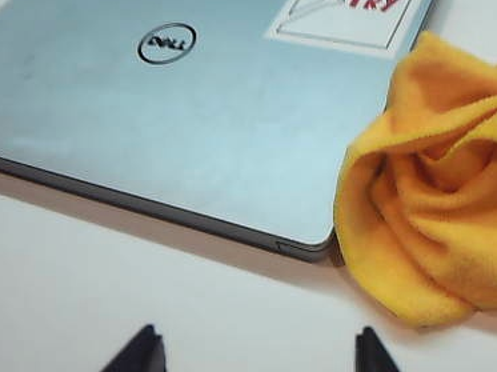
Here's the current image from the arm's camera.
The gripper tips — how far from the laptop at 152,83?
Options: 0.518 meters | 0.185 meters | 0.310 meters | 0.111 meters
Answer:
0.310 meters
